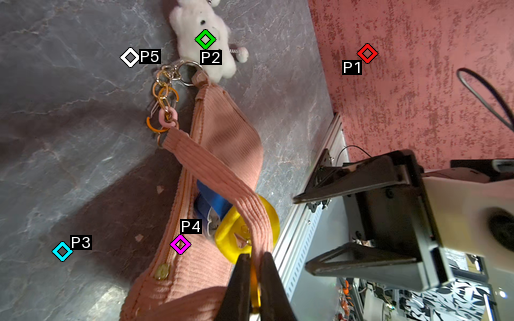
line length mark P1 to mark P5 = 25 inches
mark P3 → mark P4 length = 4 inches
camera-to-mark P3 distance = 6 inches
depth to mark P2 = 8 inches
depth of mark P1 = 22 inches
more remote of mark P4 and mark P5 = mark P5
